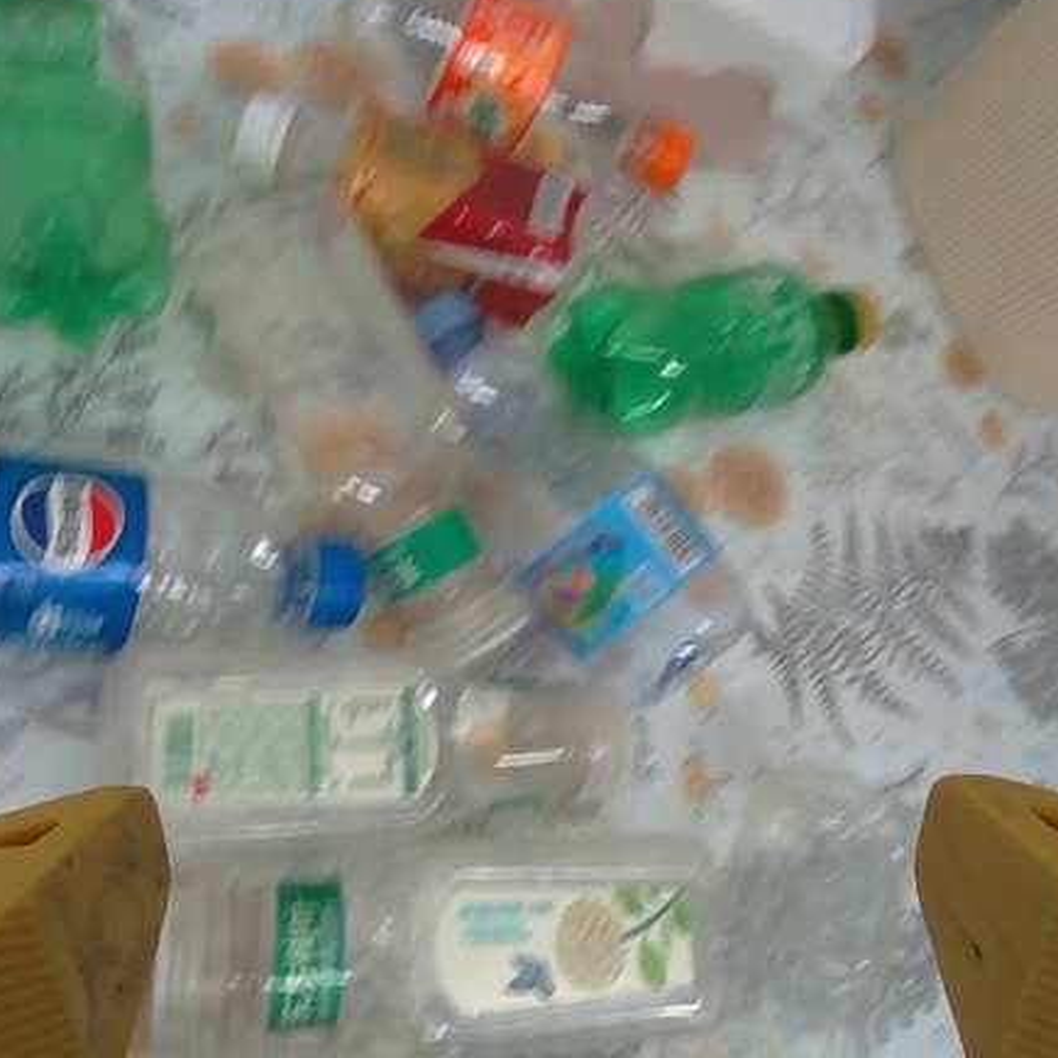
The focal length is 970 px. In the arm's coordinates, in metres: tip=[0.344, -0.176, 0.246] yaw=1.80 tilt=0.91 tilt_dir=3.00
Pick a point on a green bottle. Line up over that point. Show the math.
Green bottle: pixel (57, 226)
Going straight down, the gripper lands at: (246, 849)
Error right in the picture ≈ -0.071 m
Error up in the picture ≈ 0.166 m
Picture right, in the arm's axes = (cos(yaw), sin(yaw)) = (cos(1.80), sin(1.80)) = (-0.227, 0.974)
Picture up, in the arm's axes = (-sin(yaw), cos(yaw)) = (-0.974, -0.227)
Move = error right × picture right + error up × picture up = -0.071 × (-0.227, 0.974) + 0.166 × (-0.974, -0.227) = (-0.146, -0.107) m
New position = tip + move = (0.344, -0.176) + (-0.146, -0.107) = (0.198, -0.283) m
Length of the move = √((-0.146)² + (-0.107)²) = 0.181 m
Lined up before the move (within 0.02 m)? 0.181 ≥ 0.02, so no
